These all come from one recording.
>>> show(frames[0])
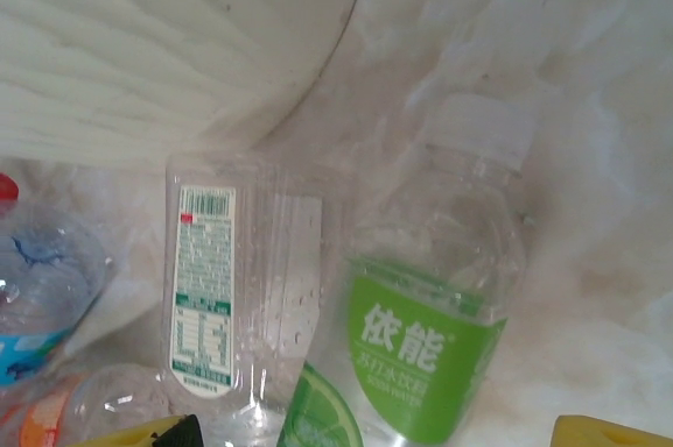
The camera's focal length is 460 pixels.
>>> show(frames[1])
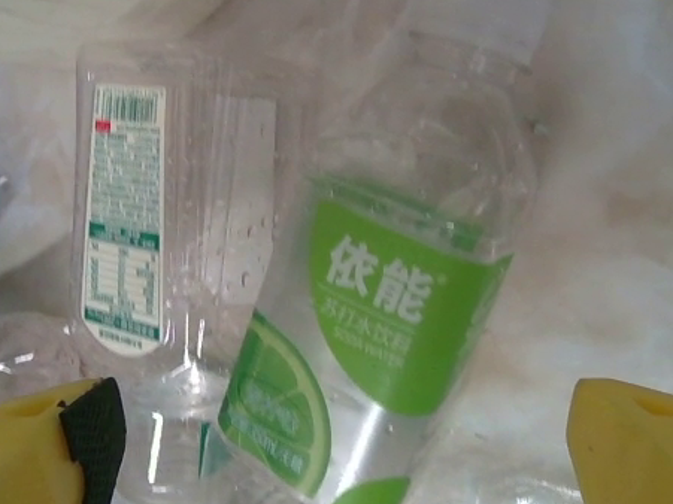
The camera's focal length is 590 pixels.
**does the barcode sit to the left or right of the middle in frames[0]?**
left

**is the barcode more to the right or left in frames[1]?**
left

